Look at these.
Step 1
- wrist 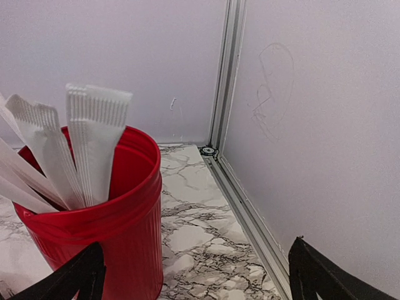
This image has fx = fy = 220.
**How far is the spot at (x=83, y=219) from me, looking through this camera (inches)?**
3.5 in

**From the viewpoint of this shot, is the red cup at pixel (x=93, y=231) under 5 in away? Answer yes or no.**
Yes

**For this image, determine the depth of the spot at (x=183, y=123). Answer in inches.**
19.9 in

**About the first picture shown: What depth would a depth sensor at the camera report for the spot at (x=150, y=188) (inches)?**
4.6 in

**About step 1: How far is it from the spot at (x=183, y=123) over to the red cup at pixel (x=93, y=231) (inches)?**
16.7 in

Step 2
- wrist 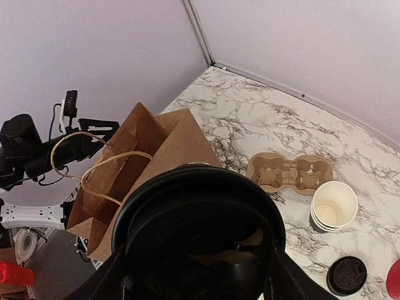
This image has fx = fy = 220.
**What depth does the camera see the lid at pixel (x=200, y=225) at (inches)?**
3.2 in

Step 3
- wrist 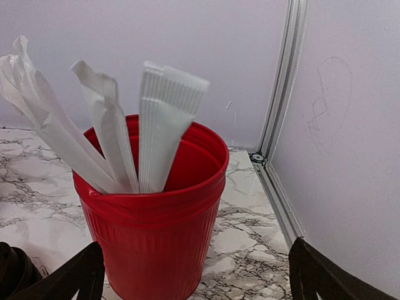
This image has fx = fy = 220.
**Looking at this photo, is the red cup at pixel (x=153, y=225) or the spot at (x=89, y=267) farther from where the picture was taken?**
The red cup at pixel (x=153, y=225)

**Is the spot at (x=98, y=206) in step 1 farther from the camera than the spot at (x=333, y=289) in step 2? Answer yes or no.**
No

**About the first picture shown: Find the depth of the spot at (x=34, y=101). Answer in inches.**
15.2 in

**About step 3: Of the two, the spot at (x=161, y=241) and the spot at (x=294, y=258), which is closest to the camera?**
The spot at (x=294, y=258)

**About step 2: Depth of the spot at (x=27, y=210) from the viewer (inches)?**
18.0 in

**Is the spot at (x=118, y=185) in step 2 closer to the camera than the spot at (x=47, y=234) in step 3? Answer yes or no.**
No

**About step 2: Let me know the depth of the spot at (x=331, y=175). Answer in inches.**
17.2 in

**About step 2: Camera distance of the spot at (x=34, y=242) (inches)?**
26.1 in

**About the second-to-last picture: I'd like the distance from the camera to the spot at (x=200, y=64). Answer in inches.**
35.5 in

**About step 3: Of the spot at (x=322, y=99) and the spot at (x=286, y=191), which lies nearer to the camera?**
The spot at (x=322, y=99)

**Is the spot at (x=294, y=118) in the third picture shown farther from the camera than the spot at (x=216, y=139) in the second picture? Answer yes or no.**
No

